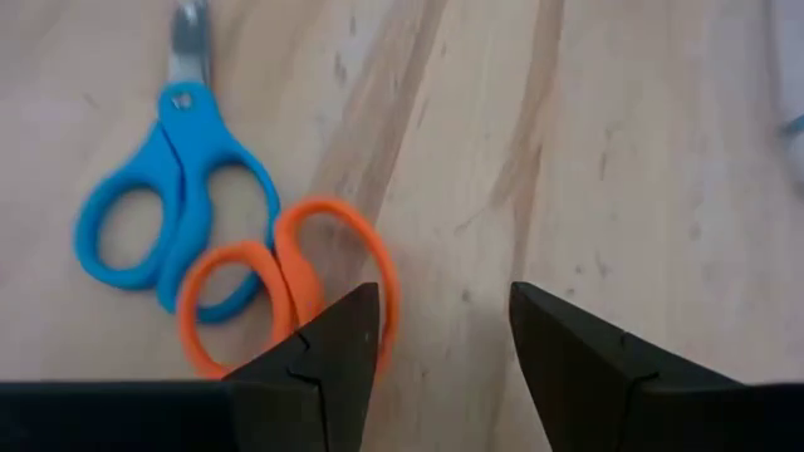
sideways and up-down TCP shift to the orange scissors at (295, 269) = Left 0.04m / up 0.01m.
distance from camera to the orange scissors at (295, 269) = 0.11m.
